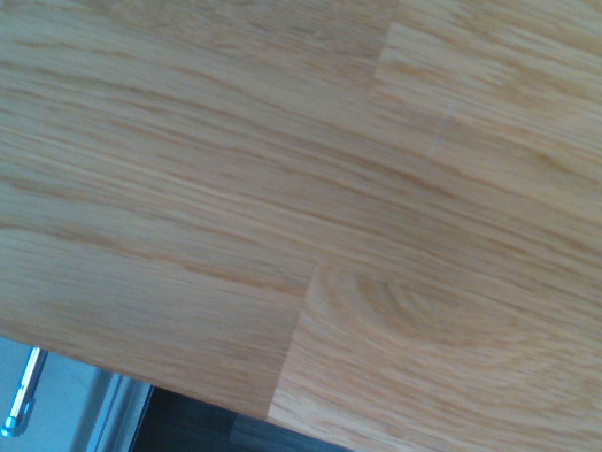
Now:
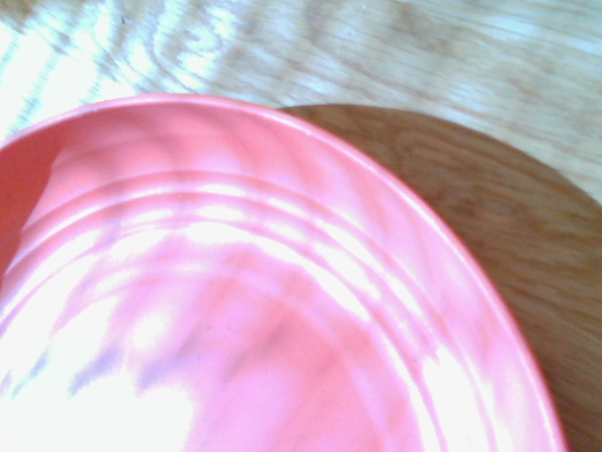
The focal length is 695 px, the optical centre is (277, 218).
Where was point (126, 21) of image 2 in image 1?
out of view
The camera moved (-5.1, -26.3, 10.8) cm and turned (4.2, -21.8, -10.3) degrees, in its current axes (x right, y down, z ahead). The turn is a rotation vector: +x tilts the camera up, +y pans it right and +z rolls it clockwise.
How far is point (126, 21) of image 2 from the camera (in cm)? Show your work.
Match in image 1: out of view, so can't triangulate
Depth ~ 21.7 cm
